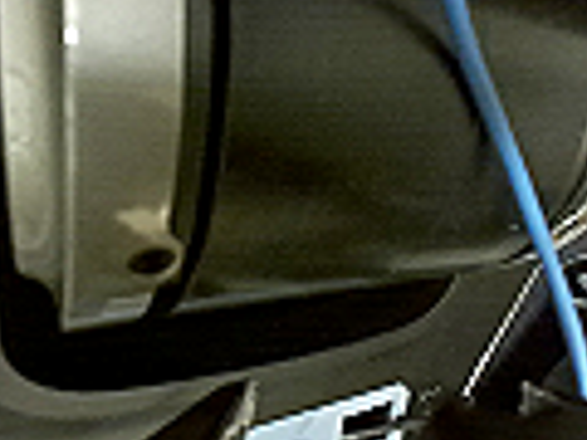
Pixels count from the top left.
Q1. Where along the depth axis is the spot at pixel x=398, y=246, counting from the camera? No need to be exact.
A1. Maybe 11 centimeters.

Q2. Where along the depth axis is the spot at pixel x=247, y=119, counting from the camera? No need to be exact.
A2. Maybe 7 centimeters.

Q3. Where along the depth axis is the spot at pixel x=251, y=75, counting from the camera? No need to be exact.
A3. Maybe 7 centimeters.

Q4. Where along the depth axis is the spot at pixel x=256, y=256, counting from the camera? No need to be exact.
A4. Maybe 9 centimeters.

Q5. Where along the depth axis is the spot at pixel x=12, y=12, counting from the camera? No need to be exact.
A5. Maybe 6 centimeters.

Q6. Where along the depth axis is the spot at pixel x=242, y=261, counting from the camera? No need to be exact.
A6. Maybe 9 centimeters.

